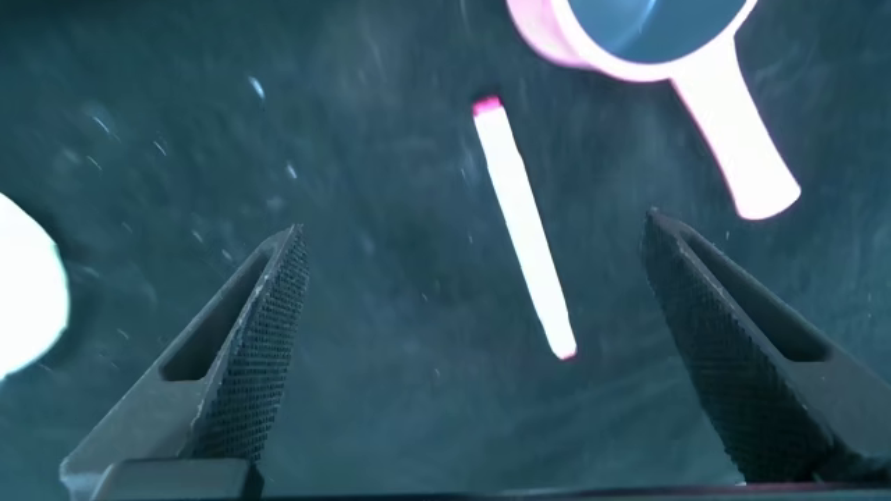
What's the camera's distance to the pink-capped marker pen at pixel column 522, row 221 in cm? Roughly is fine.
Maybe 22 cm.

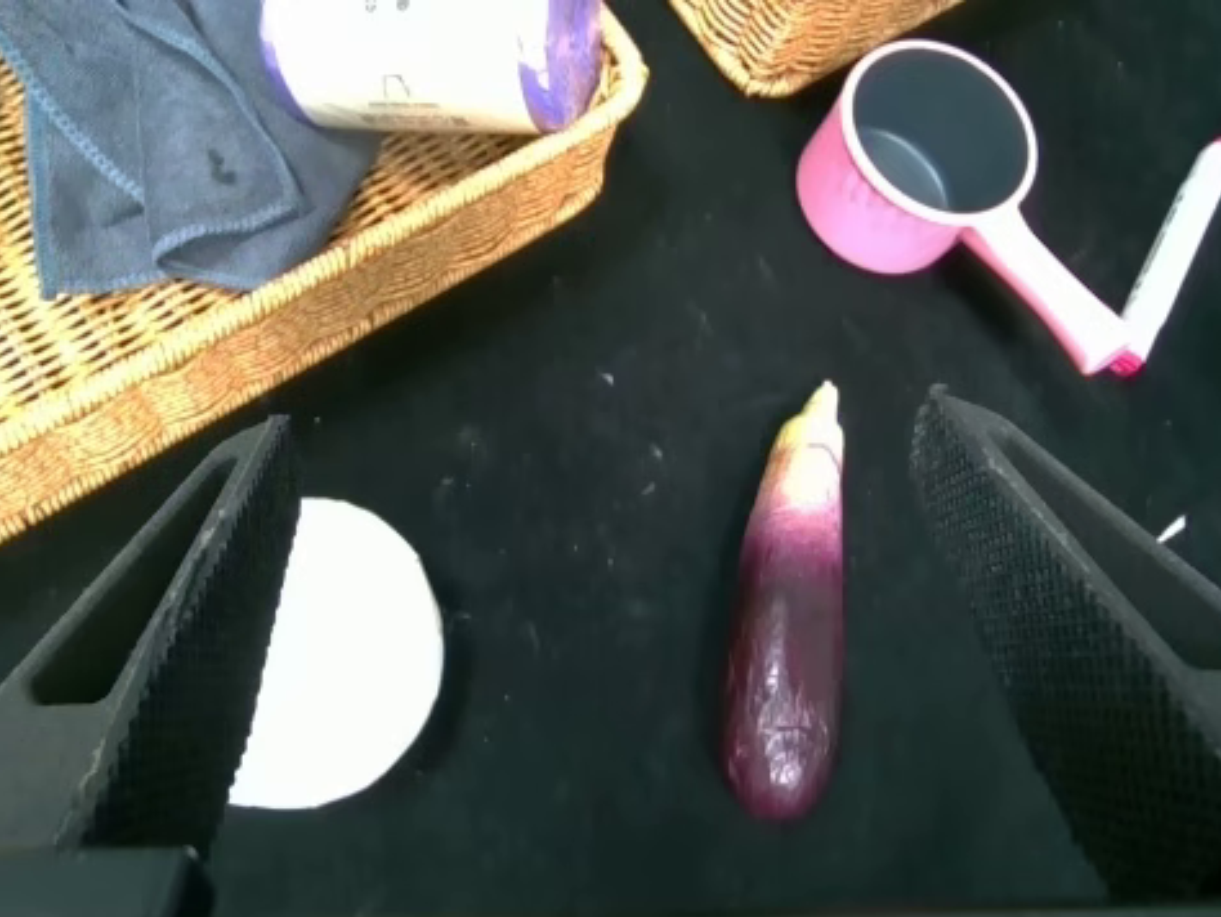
What's the camera's distance to the purple eggplant at pixel column 792, row 619 in cm? Roughly is fine.
Maybe 29 cm.

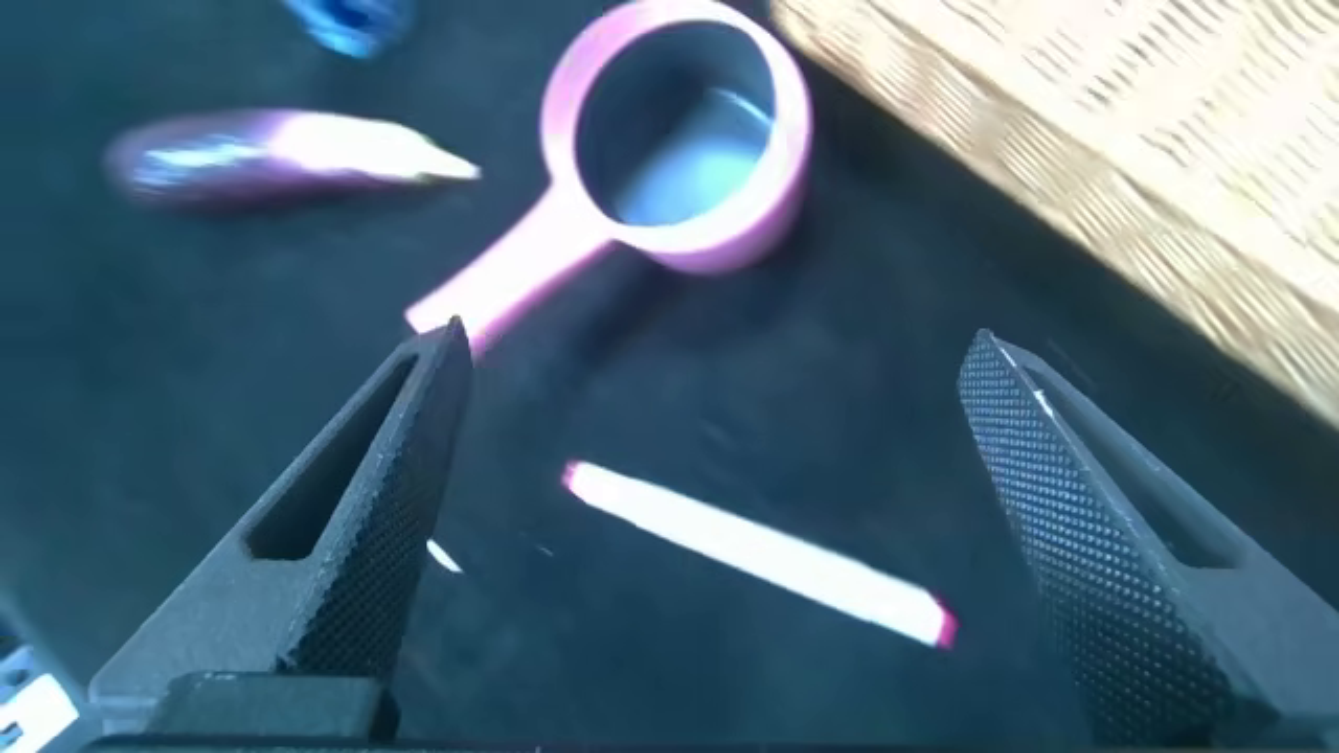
What's the camera's distance to the saucepan at pixel column 681, row 145 in cm? Roughly is fine.
Maybe 29 cm.

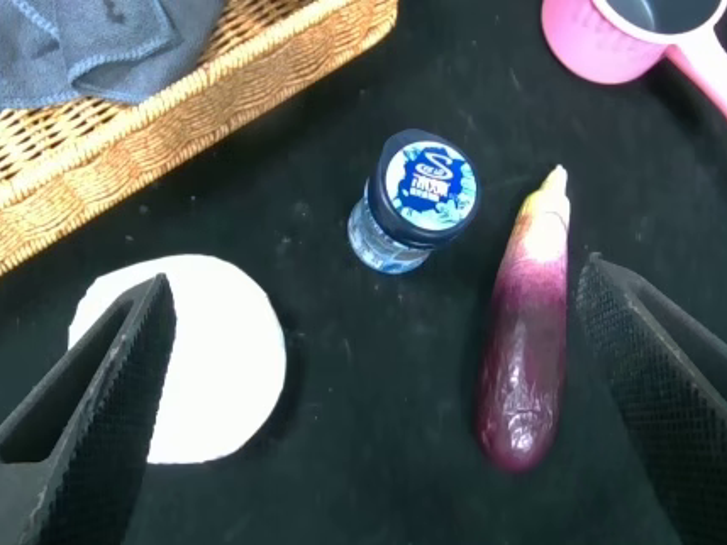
What's the camera's distance to the blue-lidded jar at pixel column 417, row 200 in cm? Roughly is fine.
Maybe 23 cm.

